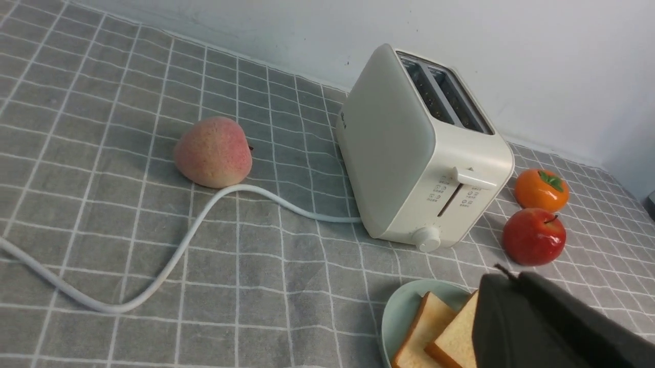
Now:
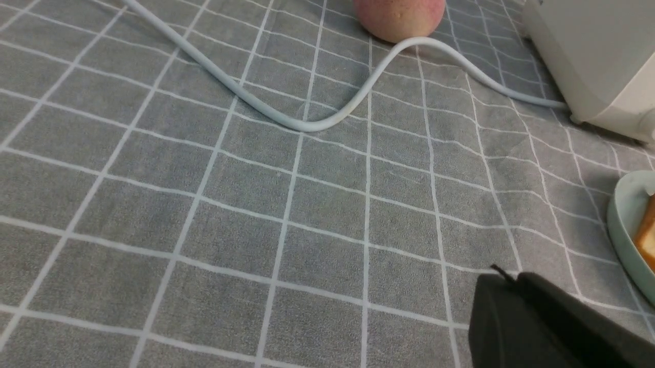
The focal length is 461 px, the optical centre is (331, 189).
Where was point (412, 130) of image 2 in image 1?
[223, 281]
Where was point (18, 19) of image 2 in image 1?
out of view
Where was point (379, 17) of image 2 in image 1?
[194, 176]
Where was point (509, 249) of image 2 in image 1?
out of view
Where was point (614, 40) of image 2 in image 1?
[389, 174]
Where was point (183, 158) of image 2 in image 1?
out of view
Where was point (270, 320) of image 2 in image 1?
out of view
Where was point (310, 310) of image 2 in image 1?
out of view
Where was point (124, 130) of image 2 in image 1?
out of view
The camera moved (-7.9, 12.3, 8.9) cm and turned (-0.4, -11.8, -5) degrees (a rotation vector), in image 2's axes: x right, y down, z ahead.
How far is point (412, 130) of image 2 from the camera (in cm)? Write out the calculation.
In image 1: (223, 281)
Lens distortion: small
With the camera's turn undone = (223, 281) rotated by (0.4, 11.8, 5) degrees = (313, 270)
Parallax in y = 270 - 130 = 140 px
Pixels from centre = 270 - 189 = 81 px
Depth = (focal length * move down - pixels from centre * move ahead) / parallax = (461 * 12.3 - 81 * 8.9) / 140 = (5670.3 - 720.9) / 140 = 4949.4 / 140 = 35.4 cm
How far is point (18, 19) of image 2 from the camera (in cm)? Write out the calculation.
In image 1: out of view, so can't triangulate
Depth ~ 27.1 cm
